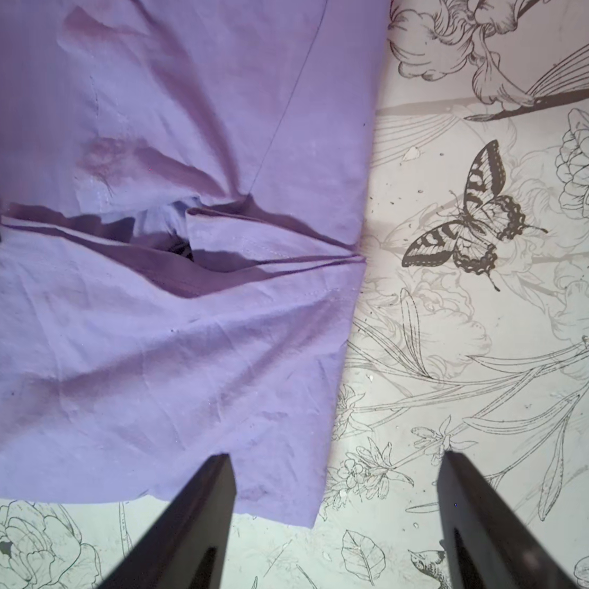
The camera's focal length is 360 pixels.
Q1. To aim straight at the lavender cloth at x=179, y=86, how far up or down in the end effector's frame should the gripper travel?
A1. 86 mm up

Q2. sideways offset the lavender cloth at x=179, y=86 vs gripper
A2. 98 mm to the left

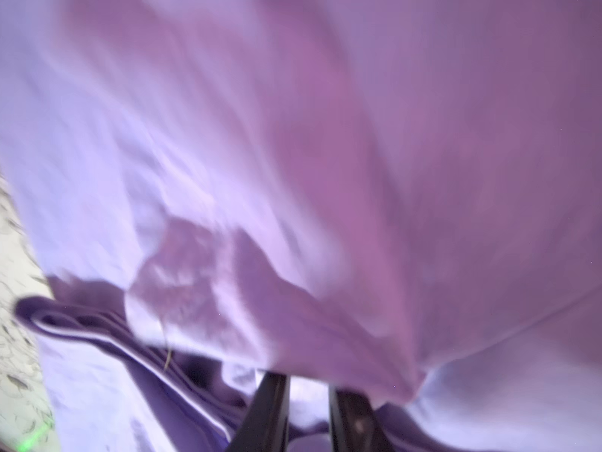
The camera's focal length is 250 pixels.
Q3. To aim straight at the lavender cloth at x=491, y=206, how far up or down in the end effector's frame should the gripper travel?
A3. 59 mm up

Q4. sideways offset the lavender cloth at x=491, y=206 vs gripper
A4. 52 mm to the right

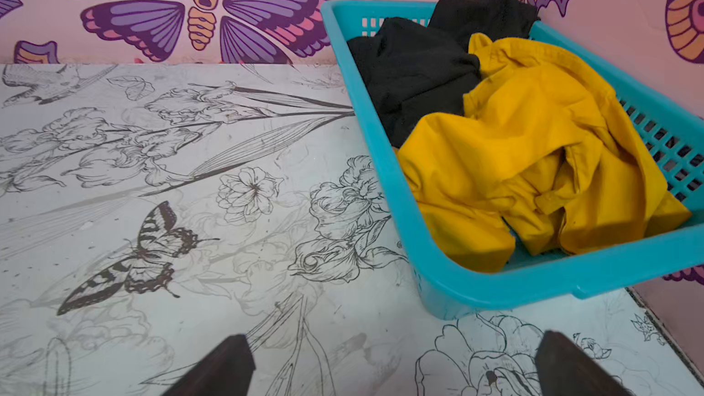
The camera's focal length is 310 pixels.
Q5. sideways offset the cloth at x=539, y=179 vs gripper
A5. 116 mm to the right

